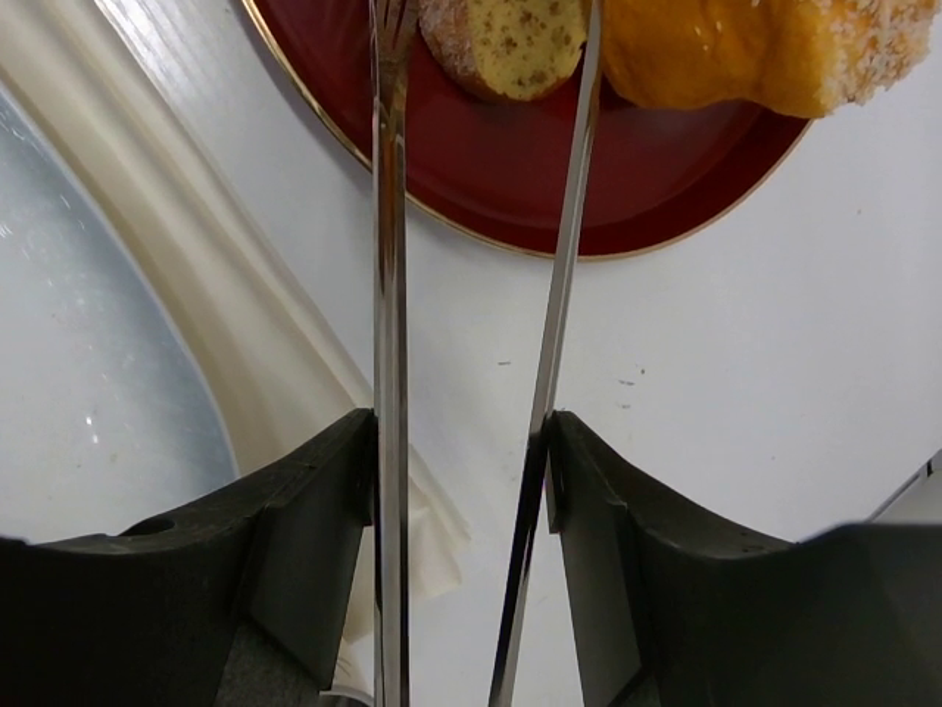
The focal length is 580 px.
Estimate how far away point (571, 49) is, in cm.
20.0
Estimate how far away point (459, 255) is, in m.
0.25
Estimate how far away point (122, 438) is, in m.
0.20
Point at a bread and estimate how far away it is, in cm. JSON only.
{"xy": [508, 50], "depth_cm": 19.7}
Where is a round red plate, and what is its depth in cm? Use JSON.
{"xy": [486, 162], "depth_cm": 23.6}
